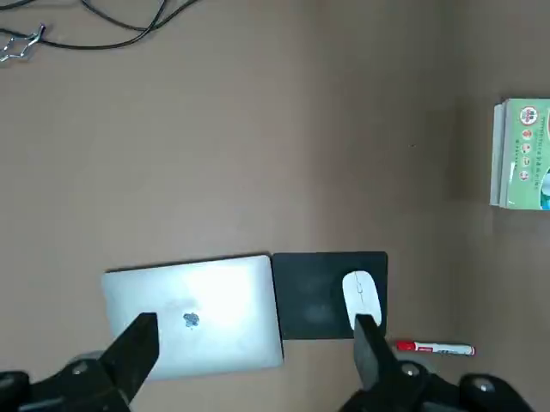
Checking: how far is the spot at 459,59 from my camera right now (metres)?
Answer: 0.556
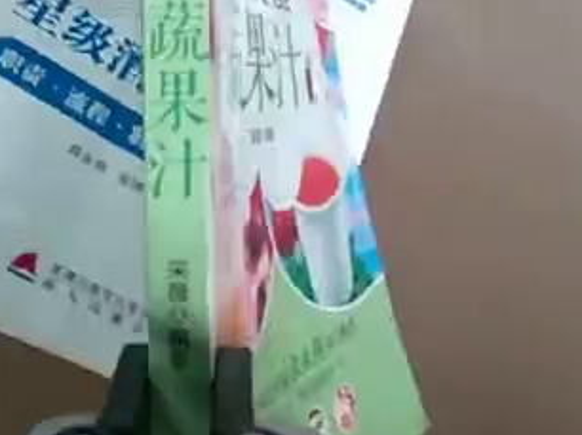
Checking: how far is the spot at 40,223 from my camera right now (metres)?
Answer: 0.241
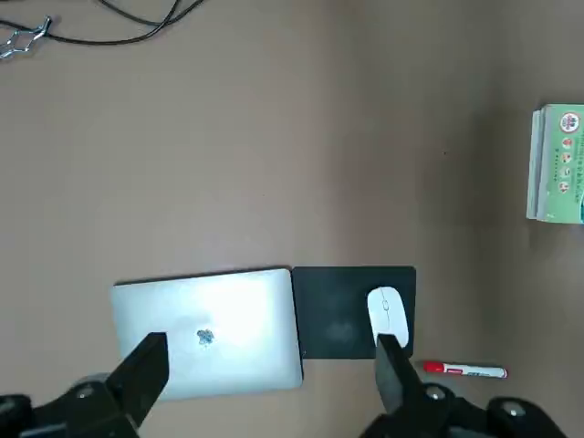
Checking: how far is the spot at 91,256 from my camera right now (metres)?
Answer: 0.591
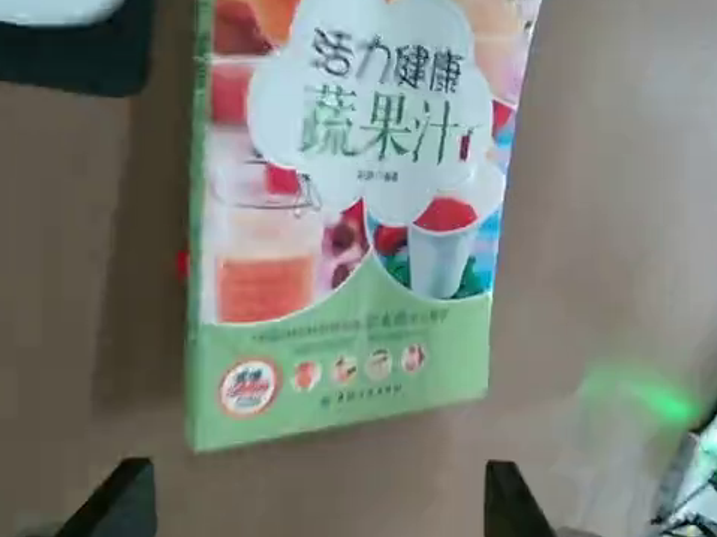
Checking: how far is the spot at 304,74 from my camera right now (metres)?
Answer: 0.239
